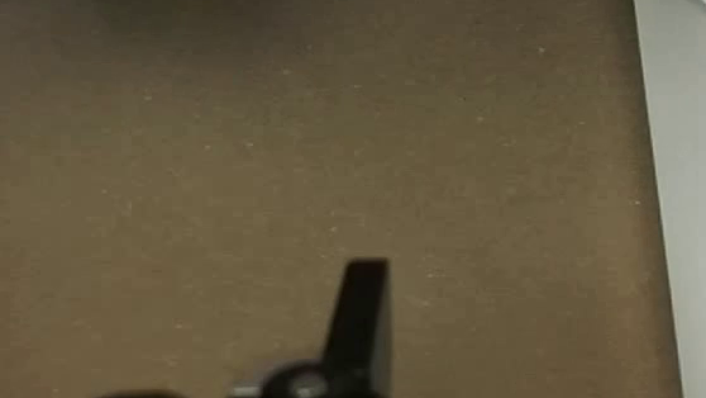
camera proximity the spot at (x=75, y=27) vs the spot at (x=429, y=369):
the spot at (x=75, y=27)
the spot at (x=502, y=222) camera range:
105.2 cm
range the spot at (x=194, y=333) to the spot at (x=75, y=27):
36.4 cm
lens-to-spot at (x=194, y=333) distance:
109.2 cm
